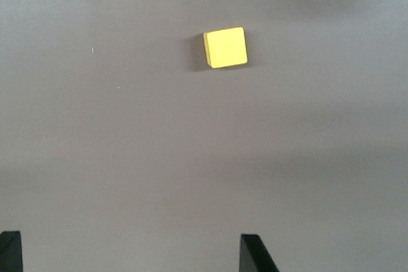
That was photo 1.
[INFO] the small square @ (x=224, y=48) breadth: 0.055 metres.
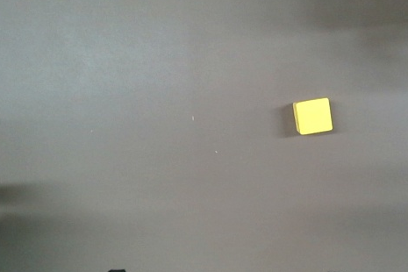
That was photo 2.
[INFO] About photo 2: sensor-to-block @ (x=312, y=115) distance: 0.513 metres.
